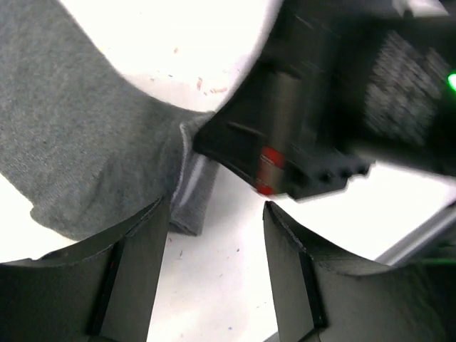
[request] gripper pushed 57 millimetres where it points... still short of the dark grey mid-length fabric sock at (92,147)?
[reply] no
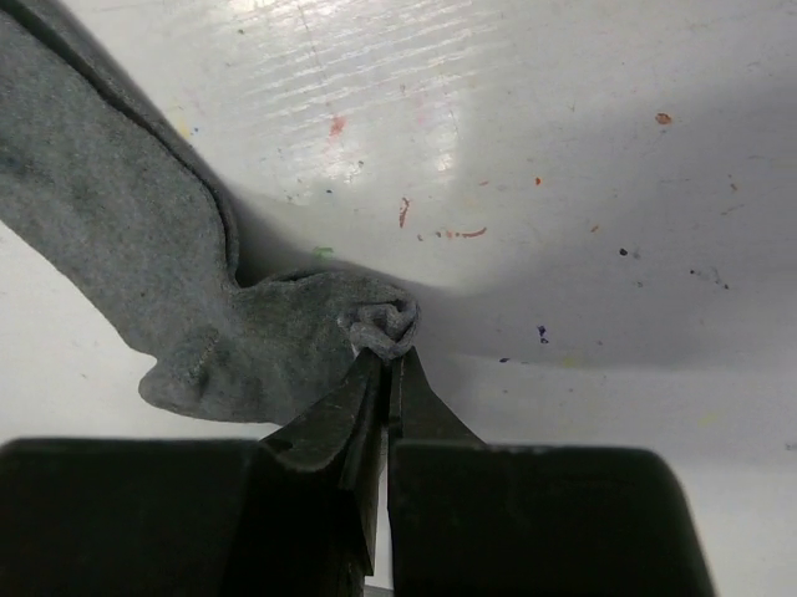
[request] gripper pushed 20 millimetres where it points... still short of the dark grey mid-length fabric sock at (106,192)?
[reply] yes
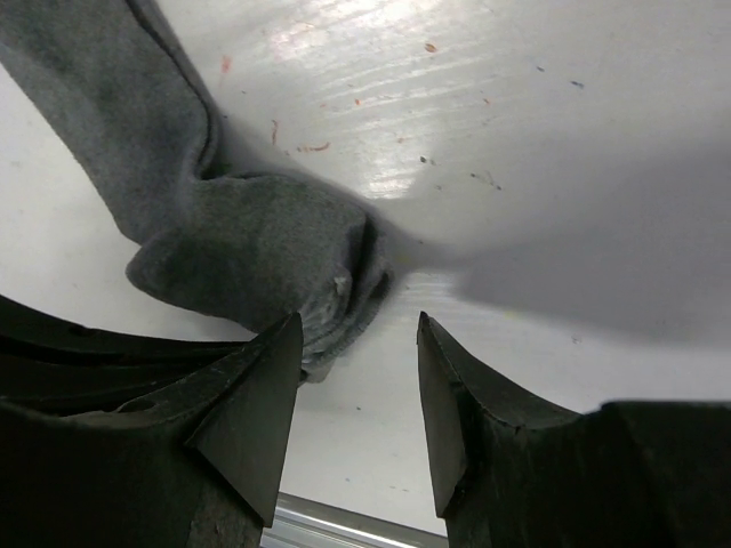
[request] gripper pushed 90 millimetres where it points... still short of the dark grey mid-length fabric sock at (249,250)?
[reply] no
